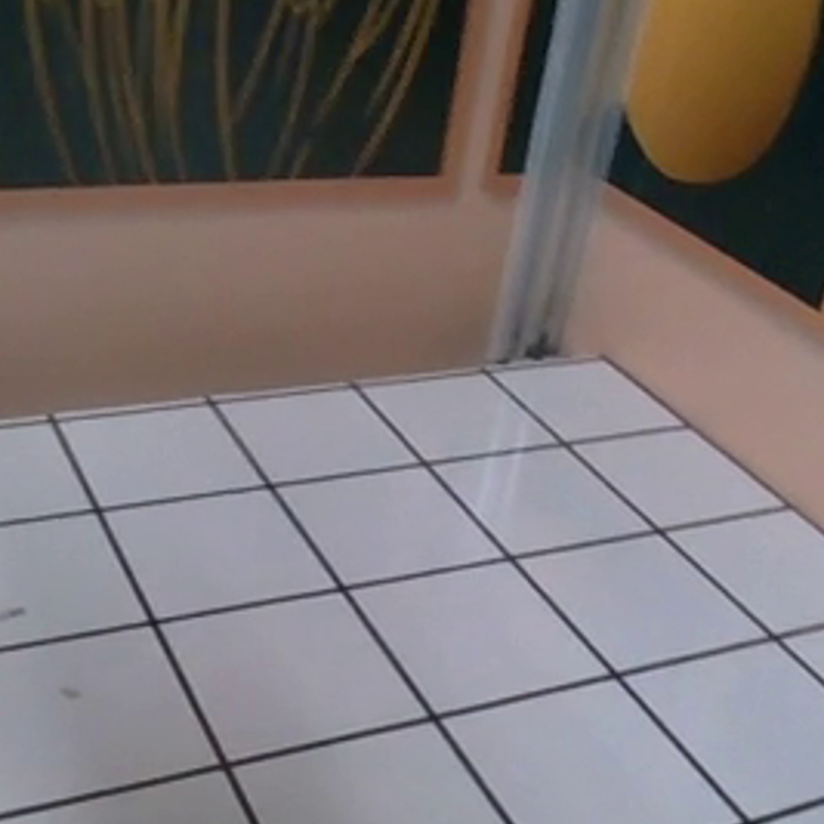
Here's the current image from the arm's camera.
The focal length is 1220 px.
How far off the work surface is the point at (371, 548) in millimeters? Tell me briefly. It's 0 mm up.
